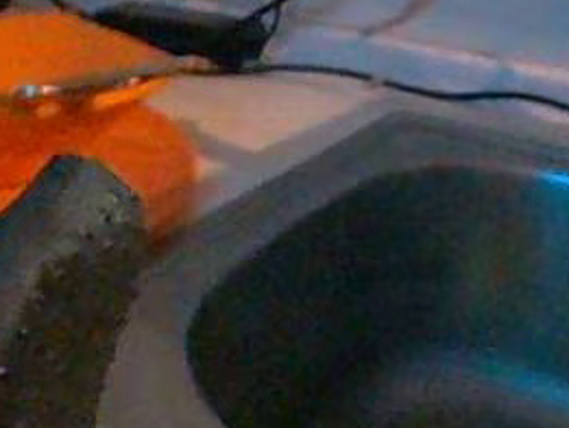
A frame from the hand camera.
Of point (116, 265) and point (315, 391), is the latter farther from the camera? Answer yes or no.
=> Yes.
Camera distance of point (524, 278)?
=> Approx. 56.1 cm.
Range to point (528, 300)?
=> Approx. 56.4 cm.
